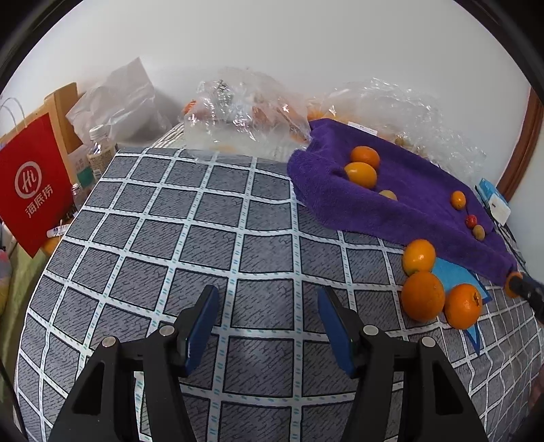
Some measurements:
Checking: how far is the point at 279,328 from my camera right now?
roughly 11.4 centimeters

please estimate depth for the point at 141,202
roughly 16.3 centimeters

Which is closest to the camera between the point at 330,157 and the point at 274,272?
the point at 274,272

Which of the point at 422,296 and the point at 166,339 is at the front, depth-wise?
the point at 166,339

